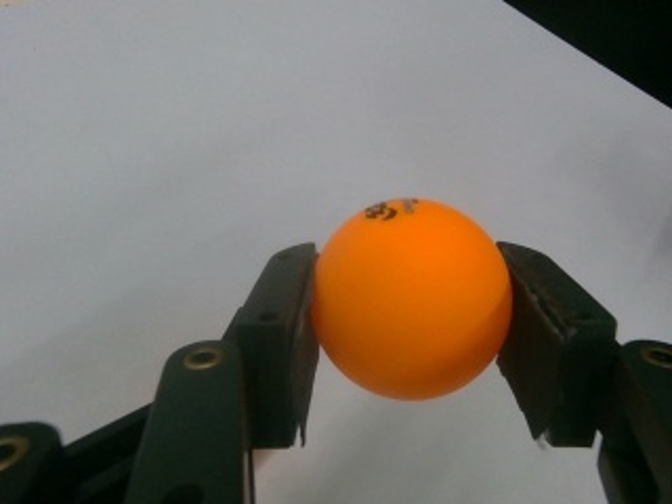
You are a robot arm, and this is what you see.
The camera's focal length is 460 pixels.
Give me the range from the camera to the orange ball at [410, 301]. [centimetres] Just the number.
6.5
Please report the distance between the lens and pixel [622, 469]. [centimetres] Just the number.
6.2
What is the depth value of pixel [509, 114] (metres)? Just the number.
0.342
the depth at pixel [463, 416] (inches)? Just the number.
7.8
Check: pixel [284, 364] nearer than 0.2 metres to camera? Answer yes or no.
yes
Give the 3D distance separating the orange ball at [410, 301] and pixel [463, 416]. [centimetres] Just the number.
15.4
